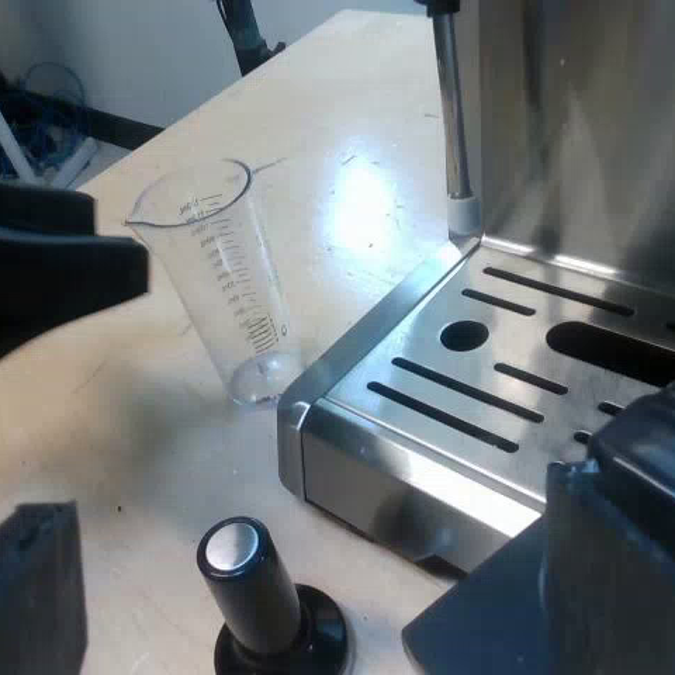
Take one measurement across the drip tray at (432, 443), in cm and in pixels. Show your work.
Physical size ~ 14.1 cm
Edges: (351, 522), (619, 282)
Size in pixels = sqrt((619 - 351)**2 + (522 - 282)**2) = 360 px
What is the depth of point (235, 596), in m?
0.27
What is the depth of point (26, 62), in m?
2.45
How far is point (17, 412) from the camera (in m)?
0.47
